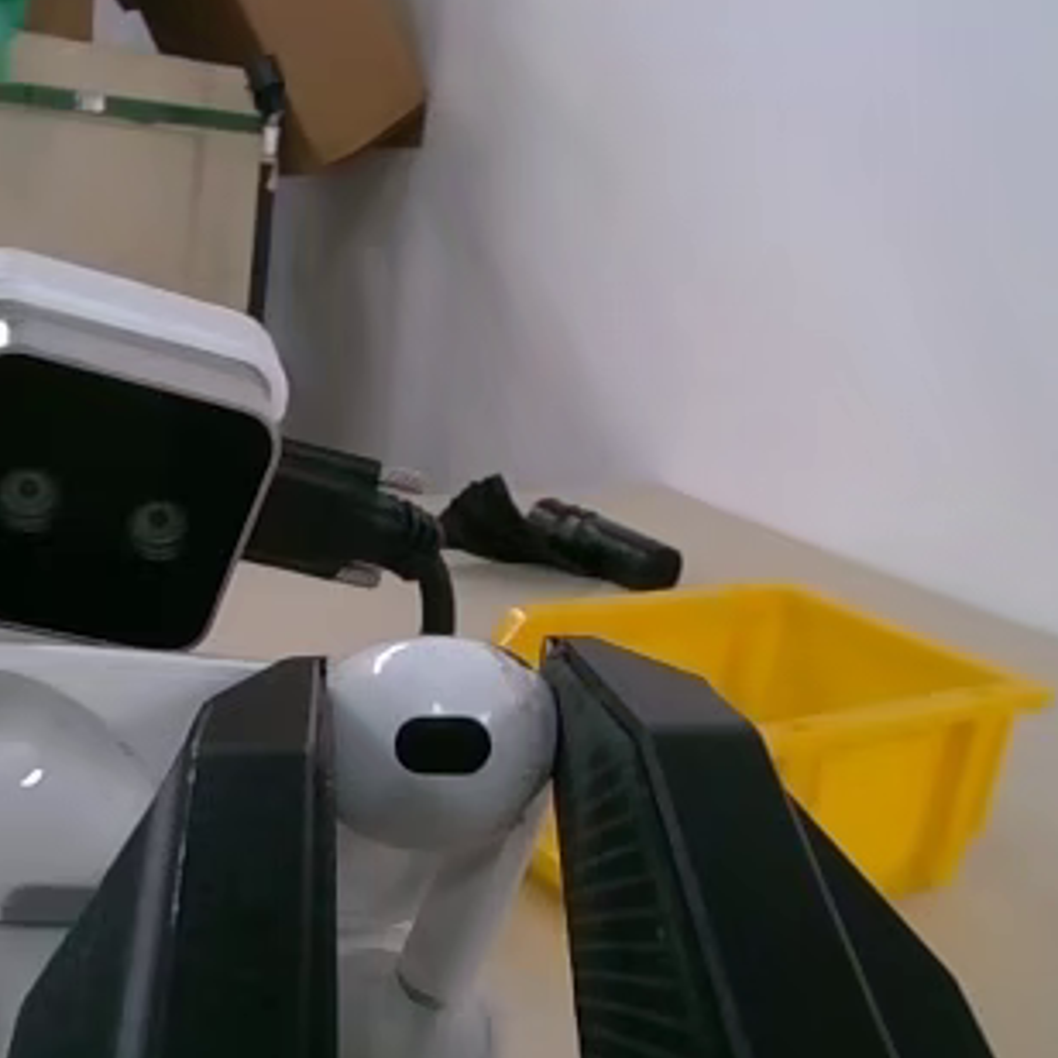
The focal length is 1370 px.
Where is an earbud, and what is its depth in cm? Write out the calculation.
Position in the image: (444, 726)
Edge pixels: (439, 639), (450, 848)
Size in the image = √((450 − 439)² + (848 − 639)²) = 209 px
Actual size ≈ 1.5 cm
Depth = focal length × actual size ÷ size in the image = 1370 × 1.5 ÷ 209 = 9.8 cm
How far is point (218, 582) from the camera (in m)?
0.19
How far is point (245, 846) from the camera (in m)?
0.07
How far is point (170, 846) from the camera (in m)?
0.07
